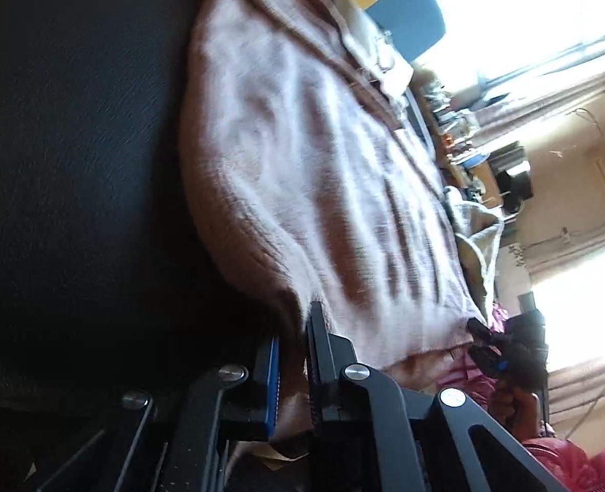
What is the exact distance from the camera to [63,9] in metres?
0.091

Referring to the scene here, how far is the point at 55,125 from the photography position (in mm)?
90

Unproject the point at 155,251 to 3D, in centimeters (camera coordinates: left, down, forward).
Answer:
(5.9, 0.3, 11.6)

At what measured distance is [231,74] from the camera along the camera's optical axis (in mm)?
175

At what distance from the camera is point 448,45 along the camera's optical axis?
1.316m

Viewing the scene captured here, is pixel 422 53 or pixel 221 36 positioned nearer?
pixel 221 36

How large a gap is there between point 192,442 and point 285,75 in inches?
9.92

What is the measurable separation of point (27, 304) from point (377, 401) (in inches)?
4.26

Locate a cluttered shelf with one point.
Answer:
(456,130)

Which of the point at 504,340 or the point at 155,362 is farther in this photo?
the point at 504,340

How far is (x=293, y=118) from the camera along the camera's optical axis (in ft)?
0.699

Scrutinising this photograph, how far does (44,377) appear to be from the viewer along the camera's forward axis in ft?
0.225

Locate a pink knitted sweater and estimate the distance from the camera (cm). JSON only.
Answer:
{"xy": [320, 176], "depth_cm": 20.8}

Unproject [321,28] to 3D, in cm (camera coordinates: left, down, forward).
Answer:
(-2.8, -27.8, 33.2)

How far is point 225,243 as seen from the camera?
119mm

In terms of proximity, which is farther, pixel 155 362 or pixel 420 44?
pixel 420 44

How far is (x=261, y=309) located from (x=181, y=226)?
51mm

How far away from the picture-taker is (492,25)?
3.881ft

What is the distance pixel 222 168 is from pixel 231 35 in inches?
5.46
